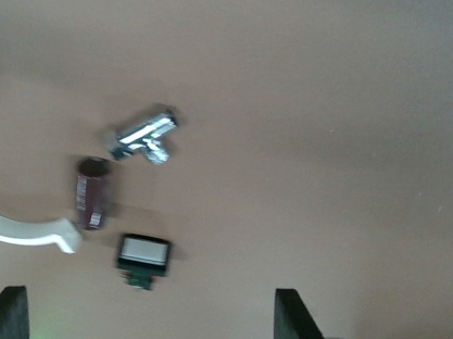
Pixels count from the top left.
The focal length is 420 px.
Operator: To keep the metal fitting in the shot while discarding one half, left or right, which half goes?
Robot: right
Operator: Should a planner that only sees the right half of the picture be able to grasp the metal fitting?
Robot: no
